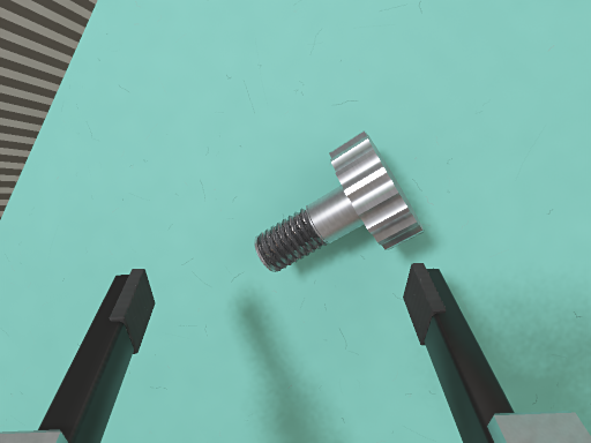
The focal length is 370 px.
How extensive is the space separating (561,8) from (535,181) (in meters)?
0.070

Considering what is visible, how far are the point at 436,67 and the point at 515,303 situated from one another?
110 millimetres

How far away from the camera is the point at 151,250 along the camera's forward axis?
22.3 centimetres

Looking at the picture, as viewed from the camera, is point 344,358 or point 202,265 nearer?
point 344,358

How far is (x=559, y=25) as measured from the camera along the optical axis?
0.496 feet

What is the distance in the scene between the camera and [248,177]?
20.0 centimetres

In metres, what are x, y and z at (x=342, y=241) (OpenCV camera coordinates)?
(0.023, 0.010, 0.185)

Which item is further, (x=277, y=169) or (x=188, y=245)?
(x=188, y=245)

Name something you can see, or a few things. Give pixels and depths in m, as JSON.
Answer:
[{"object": "bolt", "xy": [339, 212], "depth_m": 0.151}]

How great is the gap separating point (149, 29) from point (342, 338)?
0.203 metres

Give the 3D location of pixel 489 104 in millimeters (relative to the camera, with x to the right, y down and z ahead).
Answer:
(84, -51, 161)

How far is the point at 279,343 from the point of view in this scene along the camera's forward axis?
199 mm

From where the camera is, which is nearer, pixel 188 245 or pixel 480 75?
pixel 480 75

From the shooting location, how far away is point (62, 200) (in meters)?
0.244

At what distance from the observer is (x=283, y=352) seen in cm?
19.9

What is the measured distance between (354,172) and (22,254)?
24.8cm

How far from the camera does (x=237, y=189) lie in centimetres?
20.2

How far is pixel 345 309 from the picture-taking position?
0.187 m
